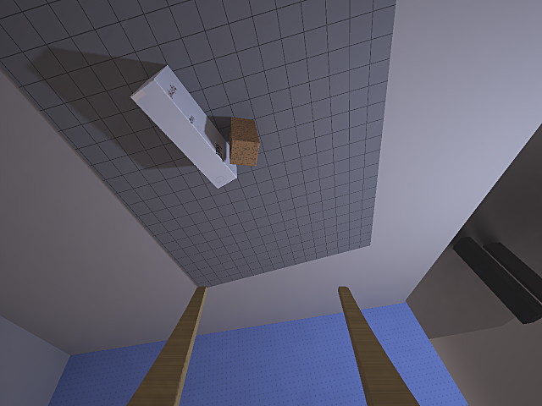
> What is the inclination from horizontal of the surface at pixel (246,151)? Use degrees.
0
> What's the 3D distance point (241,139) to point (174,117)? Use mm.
72
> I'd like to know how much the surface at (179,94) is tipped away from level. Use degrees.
90
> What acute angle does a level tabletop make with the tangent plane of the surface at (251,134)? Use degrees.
90
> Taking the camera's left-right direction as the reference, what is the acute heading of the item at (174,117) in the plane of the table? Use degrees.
61
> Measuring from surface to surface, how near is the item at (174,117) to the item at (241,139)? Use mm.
6
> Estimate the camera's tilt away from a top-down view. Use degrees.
41
